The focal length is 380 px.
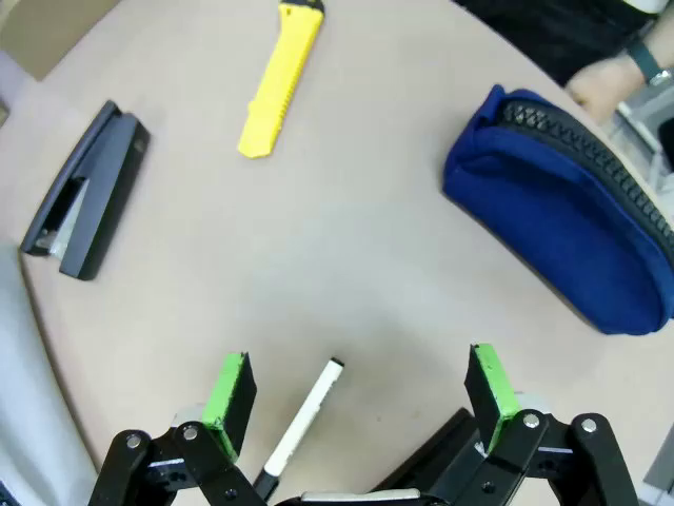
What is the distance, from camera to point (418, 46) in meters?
0.28

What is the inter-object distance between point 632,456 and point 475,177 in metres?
0.33

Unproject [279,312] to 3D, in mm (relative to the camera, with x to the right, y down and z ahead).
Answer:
(-36, 33, 242)

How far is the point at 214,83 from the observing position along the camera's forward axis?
9.87 inches

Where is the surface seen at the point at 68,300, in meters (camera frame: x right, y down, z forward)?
(-0.188, 0.028, 0.224)

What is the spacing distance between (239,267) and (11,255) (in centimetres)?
17.7

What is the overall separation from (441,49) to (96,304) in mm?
328

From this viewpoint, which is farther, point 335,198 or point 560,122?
point 335,198

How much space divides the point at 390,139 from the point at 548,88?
0.17 meters

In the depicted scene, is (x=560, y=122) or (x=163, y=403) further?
(x=163, y=403)

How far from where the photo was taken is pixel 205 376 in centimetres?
23.2

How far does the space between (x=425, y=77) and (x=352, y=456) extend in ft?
0.93

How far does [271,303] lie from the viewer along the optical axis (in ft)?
0.79

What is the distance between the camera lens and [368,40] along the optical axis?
0.886 feet

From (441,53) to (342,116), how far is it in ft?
0.35

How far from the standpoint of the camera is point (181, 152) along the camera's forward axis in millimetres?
244

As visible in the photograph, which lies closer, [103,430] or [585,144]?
[585,144]

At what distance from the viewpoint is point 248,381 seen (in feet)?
0.43

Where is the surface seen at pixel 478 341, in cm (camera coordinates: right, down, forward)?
(10.0, 5.7, 25.7)

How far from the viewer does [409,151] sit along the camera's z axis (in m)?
0.26

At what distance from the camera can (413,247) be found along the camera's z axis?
0.26 metres
